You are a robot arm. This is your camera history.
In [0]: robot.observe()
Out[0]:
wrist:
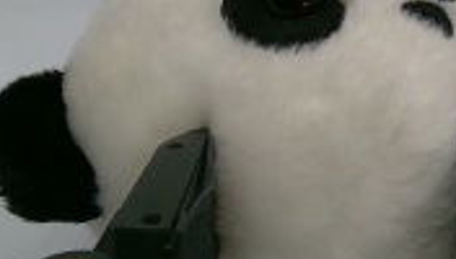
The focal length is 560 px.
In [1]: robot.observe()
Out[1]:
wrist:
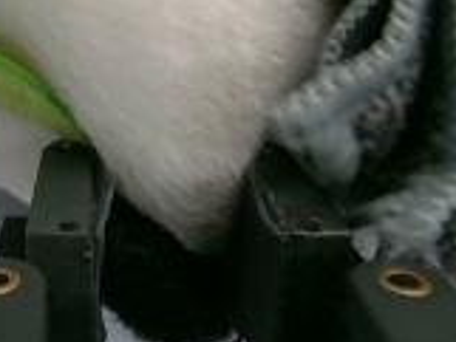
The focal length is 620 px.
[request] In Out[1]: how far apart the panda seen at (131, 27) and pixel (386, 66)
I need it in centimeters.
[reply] Taking depth into account, the panda seen at (131, 27) and pixel (386, 66) are 3.6 centimetres apart.
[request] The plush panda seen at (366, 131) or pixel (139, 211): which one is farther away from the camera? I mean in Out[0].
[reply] Of the plush panda seen at (366, 131) and pixel (139, 211), the more distant from the viewpoint is the plush panda seen at (366, 131).
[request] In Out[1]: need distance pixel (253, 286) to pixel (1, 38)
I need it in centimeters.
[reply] The distance of pixel (253, 286) from pixel (1, 38) is about 5.0 centimetres.
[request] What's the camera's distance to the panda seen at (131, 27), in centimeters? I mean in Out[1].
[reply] The panda seen at (131, 27) appears at a camera distance of 8.3 centimetres.
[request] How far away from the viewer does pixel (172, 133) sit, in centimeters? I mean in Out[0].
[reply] Along the camera's viewing axis, pixel (172, 133) is 11.5 centimetres out.
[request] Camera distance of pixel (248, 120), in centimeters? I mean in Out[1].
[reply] The camera is separated from pixel (248, 120) by 9.3 centimetres.
